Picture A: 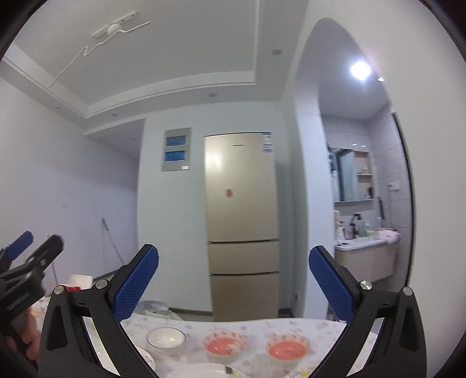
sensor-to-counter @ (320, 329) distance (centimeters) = 44
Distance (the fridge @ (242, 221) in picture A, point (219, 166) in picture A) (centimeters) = 43
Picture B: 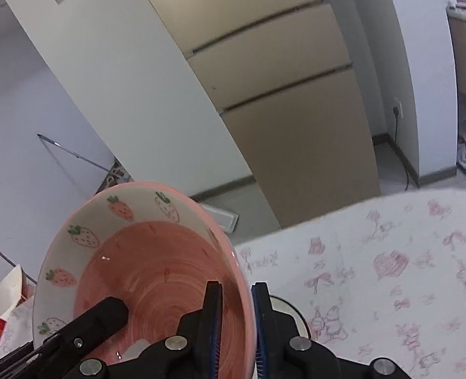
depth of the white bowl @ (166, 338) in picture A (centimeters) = 42
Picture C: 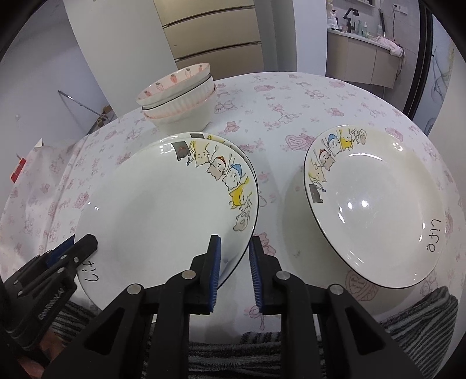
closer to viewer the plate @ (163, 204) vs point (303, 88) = plate @ (163, 204)
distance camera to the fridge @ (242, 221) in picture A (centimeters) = 126
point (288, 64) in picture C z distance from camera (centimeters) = 106
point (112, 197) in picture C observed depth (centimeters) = 19
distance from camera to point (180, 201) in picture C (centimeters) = 18
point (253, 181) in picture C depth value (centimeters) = 15
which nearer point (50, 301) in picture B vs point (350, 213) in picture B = point (50, 301) in picture B
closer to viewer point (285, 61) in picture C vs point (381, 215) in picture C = point (381, 215) in picture C
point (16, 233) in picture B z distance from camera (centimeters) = 193
